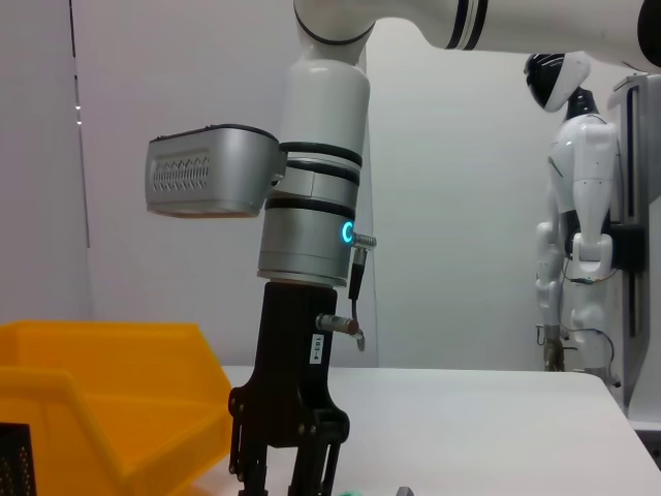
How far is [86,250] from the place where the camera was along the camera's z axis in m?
0.875

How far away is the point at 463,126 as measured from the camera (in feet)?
7.705

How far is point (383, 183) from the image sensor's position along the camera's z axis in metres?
2.394

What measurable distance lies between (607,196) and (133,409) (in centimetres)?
160.7

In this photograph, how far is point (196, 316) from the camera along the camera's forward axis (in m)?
0.860

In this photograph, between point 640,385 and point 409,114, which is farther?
point 409,114

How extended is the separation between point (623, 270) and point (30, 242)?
1.649 metres

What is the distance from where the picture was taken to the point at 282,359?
360mm

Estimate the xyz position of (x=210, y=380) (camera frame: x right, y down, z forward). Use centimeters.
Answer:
(-8.7, 10.0, 48.2)

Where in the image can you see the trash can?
[104,414]

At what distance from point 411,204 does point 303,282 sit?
6.773 feet

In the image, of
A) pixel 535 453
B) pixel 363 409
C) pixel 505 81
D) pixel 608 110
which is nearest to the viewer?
pixel 535 453

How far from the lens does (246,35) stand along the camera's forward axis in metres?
0.822

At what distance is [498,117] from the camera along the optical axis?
2.331 metres

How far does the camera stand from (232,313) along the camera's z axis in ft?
2.797

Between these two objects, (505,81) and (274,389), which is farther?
(505,81)

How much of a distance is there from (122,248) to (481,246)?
172.9 cm

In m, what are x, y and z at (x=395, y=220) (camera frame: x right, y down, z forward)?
(0.273, -0.113, 2.396)
